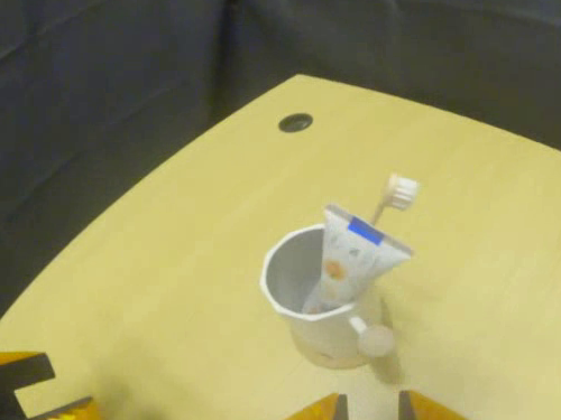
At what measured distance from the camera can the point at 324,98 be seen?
60.5 cm

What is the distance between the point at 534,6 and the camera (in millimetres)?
311

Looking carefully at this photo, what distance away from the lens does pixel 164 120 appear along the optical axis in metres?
0.958

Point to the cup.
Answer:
[316,307]

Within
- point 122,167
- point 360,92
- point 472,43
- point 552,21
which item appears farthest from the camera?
point 122,167

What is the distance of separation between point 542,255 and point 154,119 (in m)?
0.975

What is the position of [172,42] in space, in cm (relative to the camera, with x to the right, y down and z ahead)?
(-30.5, -47.9, 80.6)

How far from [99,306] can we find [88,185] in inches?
35.65

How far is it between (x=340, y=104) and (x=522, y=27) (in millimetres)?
323

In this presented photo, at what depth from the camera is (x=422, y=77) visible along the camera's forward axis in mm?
550

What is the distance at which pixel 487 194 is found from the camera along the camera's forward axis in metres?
0.361

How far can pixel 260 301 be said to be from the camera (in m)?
0.347

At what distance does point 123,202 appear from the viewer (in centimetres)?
53.3

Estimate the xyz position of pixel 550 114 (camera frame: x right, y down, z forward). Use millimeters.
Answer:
(369, -166, 389)

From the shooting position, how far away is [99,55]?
80.3 cm

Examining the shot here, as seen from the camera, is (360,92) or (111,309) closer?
(111,309)

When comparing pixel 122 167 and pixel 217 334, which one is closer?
pixel 217 334

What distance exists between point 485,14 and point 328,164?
1.117 ft
